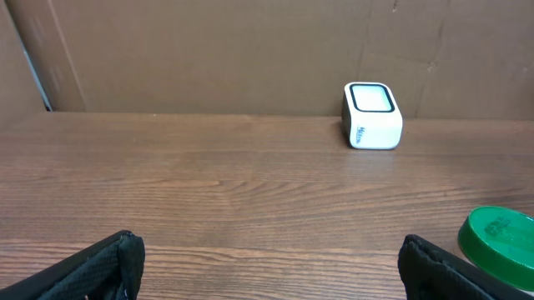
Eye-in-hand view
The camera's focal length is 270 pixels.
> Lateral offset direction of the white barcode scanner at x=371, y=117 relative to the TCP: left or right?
right
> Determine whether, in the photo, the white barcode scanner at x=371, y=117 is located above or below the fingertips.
above
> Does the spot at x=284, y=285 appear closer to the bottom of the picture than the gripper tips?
yes
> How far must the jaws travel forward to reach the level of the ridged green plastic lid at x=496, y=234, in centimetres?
9.2 centimetres
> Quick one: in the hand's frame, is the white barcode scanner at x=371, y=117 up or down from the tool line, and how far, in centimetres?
8.2 centimetres down
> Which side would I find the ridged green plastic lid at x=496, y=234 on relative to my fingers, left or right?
right
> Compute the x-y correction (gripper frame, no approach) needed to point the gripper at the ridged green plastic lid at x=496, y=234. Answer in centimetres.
18.2 centimetres to the right; 8.1 centimetres down
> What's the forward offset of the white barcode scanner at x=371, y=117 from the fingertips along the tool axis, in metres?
0.379 metres
